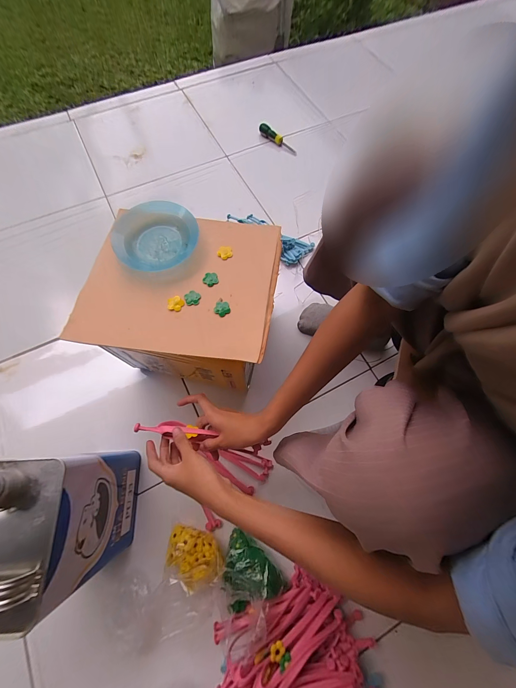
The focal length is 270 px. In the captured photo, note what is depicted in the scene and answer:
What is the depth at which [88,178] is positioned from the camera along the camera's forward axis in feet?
3.480

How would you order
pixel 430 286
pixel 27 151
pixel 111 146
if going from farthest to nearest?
pixel 111 146
pixel 27 151
pixel 430 286

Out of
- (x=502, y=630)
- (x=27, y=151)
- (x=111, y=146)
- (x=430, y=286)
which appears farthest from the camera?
(x=111, y=146)

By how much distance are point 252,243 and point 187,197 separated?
1.956 ft

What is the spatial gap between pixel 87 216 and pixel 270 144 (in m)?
0.600

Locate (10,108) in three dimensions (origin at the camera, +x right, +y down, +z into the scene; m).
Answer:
(-1.125, -1.067, 1.202)

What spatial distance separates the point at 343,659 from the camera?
0.401m

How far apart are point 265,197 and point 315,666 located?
44.90 inches

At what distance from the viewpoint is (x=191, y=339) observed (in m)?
0.372

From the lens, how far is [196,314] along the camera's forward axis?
0.388 meters

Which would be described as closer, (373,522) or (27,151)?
(373,522)

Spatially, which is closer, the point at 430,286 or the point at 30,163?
the point at 430,286

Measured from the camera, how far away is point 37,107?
1.234m

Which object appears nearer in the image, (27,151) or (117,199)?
(117,199)

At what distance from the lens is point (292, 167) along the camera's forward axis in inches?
35.03

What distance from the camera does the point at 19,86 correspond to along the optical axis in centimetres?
126.0

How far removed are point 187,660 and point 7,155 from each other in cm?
143.4

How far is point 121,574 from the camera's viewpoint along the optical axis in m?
0.467

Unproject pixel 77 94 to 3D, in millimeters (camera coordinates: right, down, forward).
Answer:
(-850, -1173, 1246)

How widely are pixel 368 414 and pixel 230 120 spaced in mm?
1217

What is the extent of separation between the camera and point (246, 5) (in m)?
1.038

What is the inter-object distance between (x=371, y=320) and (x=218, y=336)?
0.657 feet

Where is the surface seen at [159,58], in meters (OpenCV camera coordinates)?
(-0.519, -1.504, 1.398)
